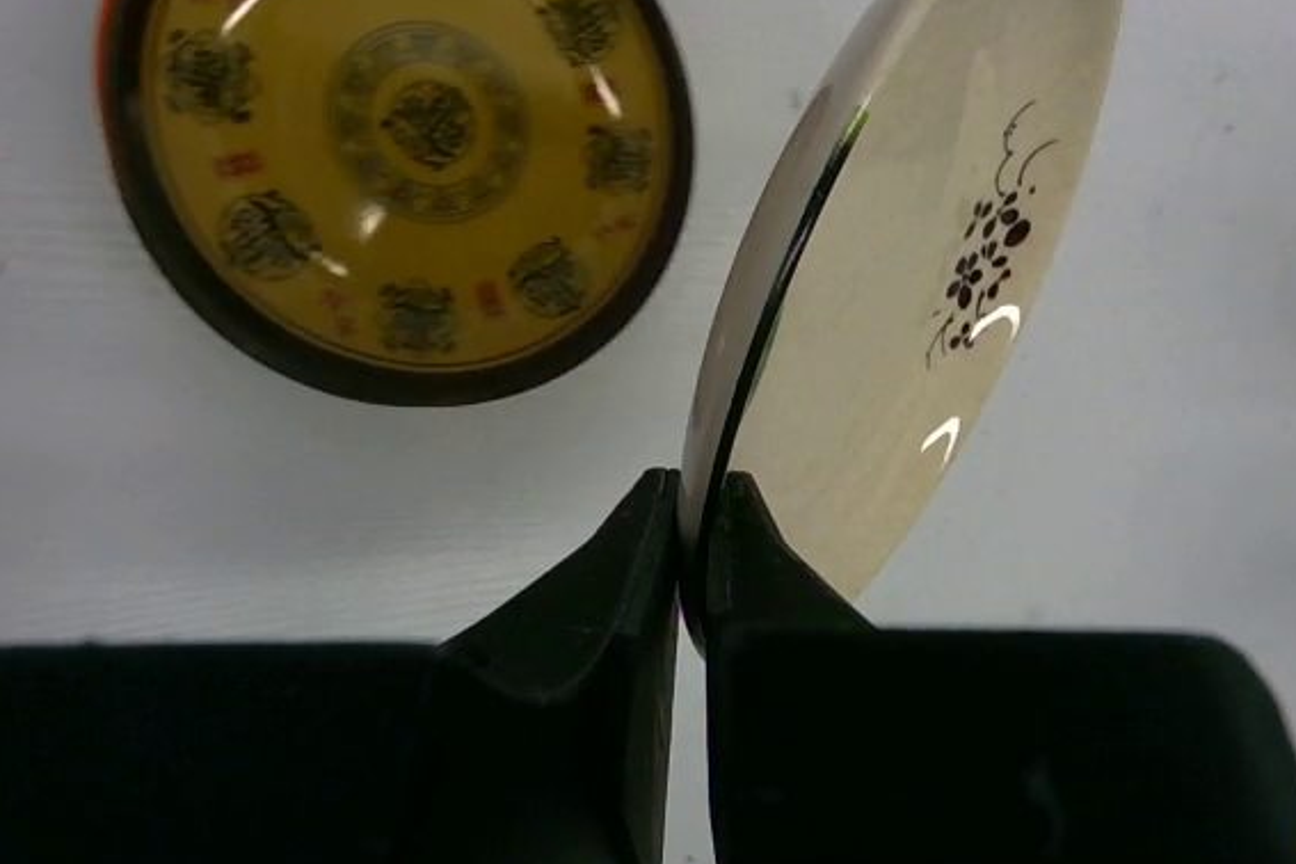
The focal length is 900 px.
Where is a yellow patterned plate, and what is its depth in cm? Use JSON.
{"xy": [396, 99], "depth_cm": 23.9}
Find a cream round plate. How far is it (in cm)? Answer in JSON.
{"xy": [890, 270], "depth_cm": 18.6}
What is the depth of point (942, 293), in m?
0.205
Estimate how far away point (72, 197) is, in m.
0.229
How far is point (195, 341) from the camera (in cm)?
24.6
